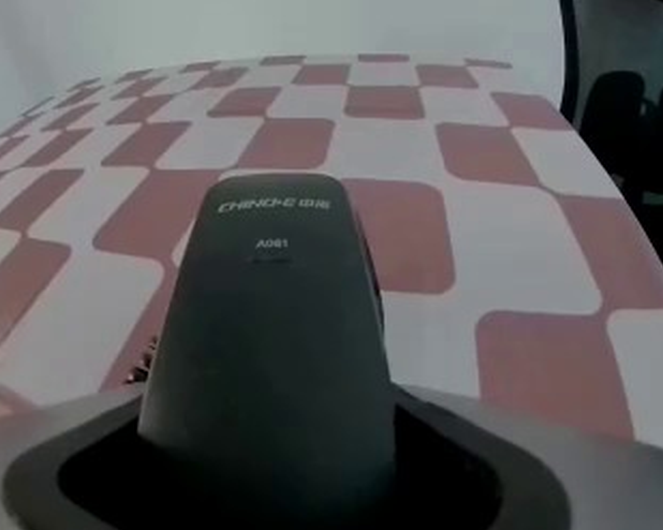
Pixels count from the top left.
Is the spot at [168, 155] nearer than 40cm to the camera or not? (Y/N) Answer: Y
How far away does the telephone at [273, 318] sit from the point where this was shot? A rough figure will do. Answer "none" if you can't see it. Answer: around 8cm
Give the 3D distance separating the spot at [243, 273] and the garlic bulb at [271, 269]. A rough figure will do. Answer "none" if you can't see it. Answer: none
